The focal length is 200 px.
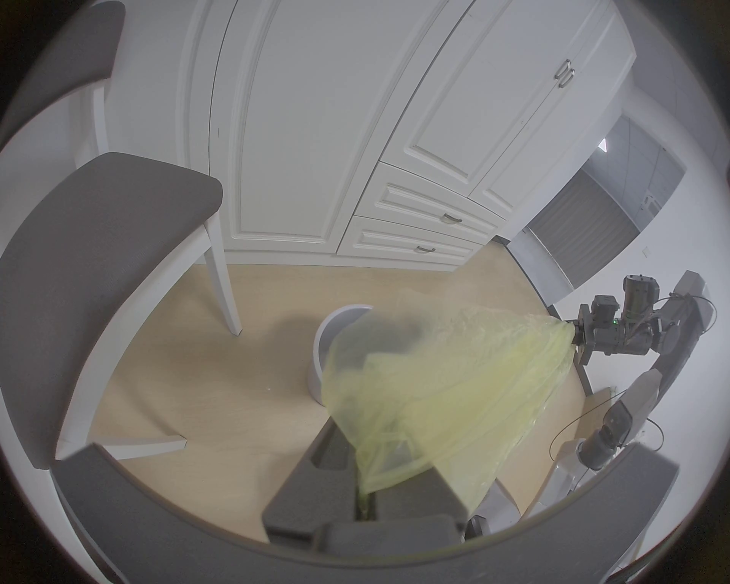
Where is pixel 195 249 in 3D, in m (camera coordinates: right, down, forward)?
(-0.225, -0.058, 0.207)

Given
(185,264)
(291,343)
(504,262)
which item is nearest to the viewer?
(185,264)

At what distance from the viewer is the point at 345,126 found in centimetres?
35.6

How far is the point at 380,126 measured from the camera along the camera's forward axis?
371mm

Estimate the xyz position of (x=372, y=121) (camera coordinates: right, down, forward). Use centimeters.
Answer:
(1.7, -38.7, 35.7)

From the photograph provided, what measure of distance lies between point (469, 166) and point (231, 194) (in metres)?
0.701

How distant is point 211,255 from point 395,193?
0.507m

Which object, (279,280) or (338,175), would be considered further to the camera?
(279,280)

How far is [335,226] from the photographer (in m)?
0.610

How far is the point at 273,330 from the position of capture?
21.72 inches

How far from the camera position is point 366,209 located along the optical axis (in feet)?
1.903

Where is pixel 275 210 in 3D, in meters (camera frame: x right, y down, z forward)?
(-0.248, -0.226, 0.490)

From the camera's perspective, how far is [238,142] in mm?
306

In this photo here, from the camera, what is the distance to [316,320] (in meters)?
0.632

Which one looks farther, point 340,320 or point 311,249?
point 311,249

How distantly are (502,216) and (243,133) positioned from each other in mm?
1030

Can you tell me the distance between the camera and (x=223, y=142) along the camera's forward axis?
294mm

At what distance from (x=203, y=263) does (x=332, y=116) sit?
23.52 inches

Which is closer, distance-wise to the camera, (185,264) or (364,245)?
(185,264)

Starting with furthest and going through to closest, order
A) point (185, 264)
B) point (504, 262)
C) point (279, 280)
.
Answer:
1. point (504, 262)
2. point (279, 280)
3. point (185, 264)

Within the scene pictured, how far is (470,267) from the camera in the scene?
4.345 feet

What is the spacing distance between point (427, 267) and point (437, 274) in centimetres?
10.5

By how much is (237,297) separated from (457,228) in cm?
88.8
